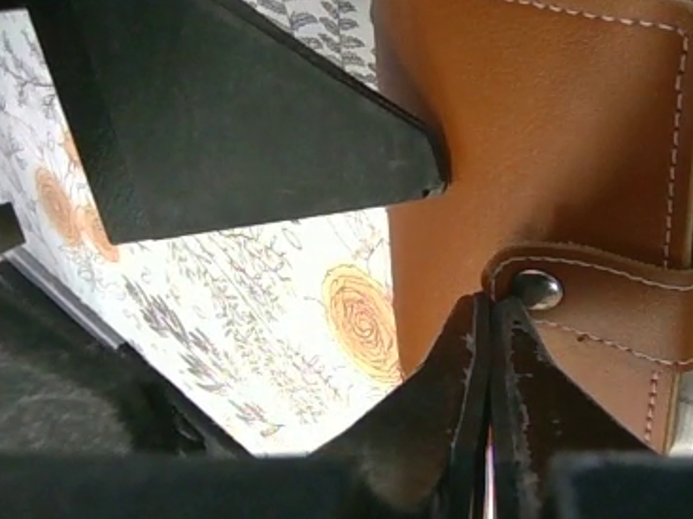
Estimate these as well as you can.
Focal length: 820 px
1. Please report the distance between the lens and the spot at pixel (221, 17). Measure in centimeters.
Roughly 15.3 cm.
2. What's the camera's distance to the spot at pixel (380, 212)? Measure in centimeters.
I'd estimate 21.4 cm.
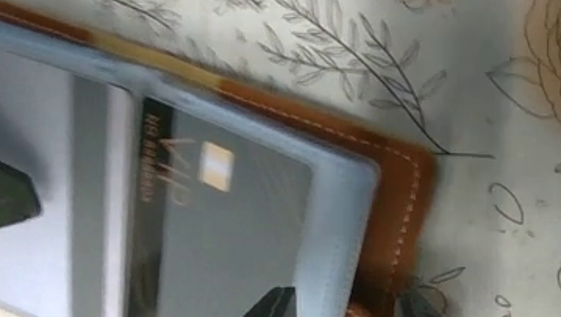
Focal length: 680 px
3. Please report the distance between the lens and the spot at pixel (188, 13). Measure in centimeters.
Roughly 17.6 cm.
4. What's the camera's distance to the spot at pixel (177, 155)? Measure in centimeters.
I'd estimate 17.8 cm.
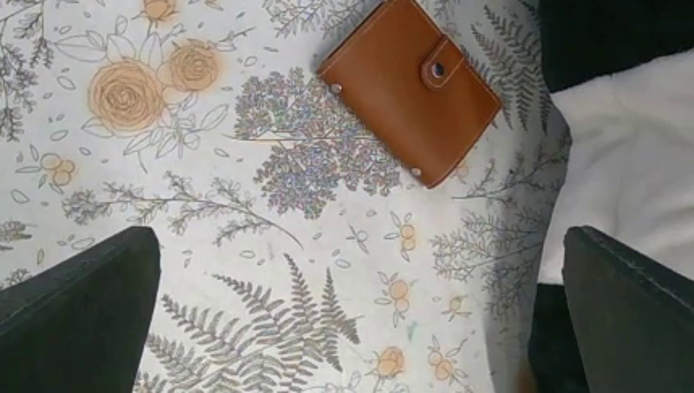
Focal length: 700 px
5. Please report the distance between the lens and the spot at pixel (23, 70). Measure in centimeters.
Roughly 35.8 cm.
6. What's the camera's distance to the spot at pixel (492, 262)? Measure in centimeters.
I'd estimate 46.9 cm.
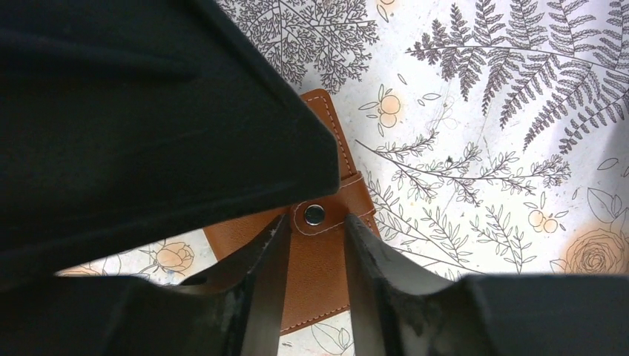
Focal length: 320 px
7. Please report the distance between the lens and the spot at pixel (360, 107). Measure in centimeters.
Roughly 16.3 cm.
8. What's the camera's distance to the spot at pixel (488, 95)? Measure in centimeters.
I'd estimate 16.7 cm.
